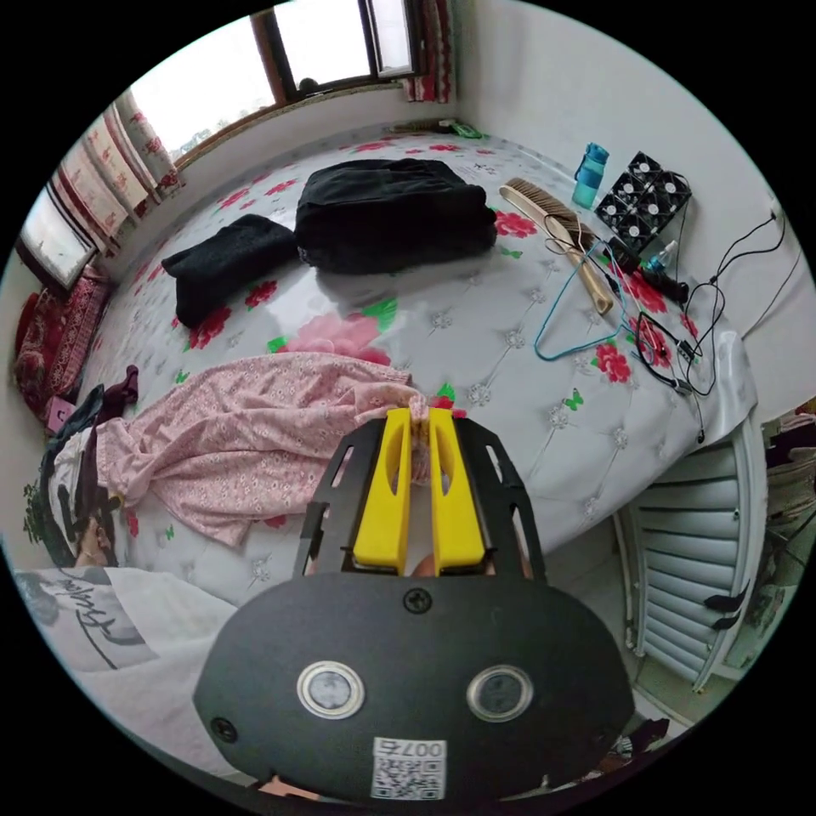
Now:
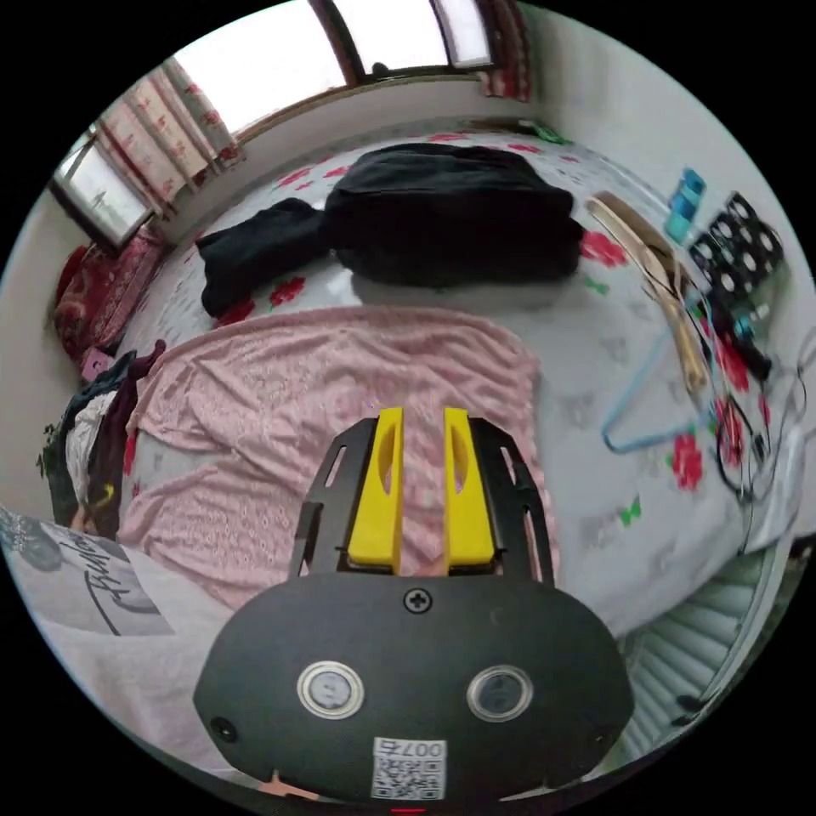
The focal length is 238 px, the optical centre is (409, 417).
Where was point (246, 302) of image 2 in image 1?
[221, 309]
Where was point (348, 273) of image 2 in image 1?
[314, 270]
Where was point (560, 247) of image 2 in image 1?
[480, 229]
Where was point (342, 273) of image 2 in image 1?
[308, 271]
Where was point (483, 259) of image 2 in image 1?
[423, 246]
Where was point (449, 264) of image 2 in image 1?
[398, 253]
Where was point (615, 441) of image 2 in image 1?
[545, 353]
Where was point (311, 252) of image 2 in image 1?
[277, 258]
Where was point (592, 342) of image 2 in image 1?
[513, 292]
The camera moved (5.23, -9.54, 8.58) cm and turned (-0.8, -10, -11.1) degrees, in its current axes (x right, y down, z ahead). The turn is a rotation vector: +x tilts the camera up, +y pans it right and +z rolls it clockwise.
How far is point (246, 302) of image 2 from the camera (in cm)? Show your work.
Match in image 1: (221, 309)
Lens distortion: too large to triangulate
Depth by eye: about 48.0 cm
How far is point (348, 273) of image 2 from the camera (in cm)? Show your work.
Match in image 1: (314, 270)
Lens distortion: too large to triangulate
Depth by eye: about 42.6 cm
